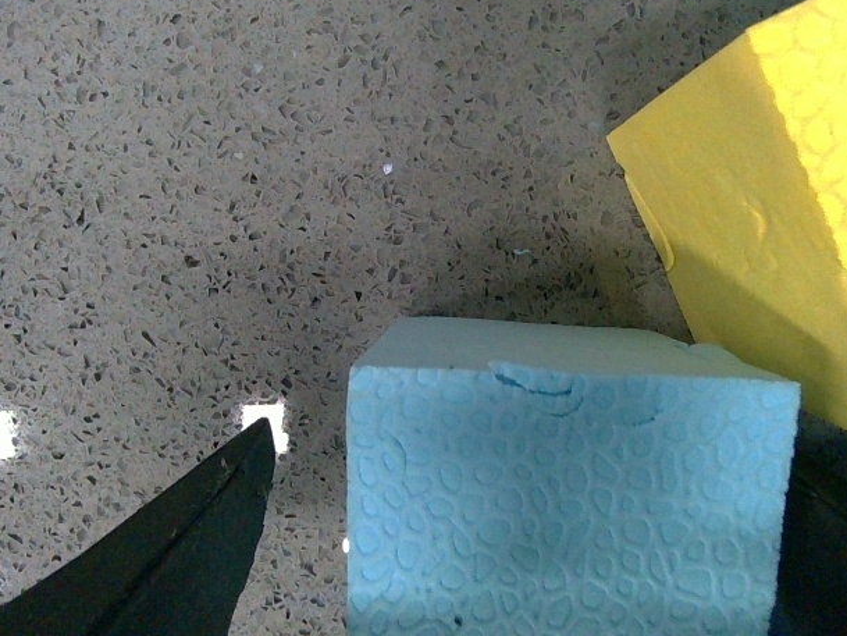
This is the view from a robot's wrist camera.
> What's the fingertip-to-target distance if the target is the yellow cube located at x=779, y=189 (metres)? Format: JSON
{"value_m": 0.059}
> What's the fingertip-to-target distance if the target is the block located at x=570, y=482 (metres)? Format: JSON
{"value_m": 0.030}
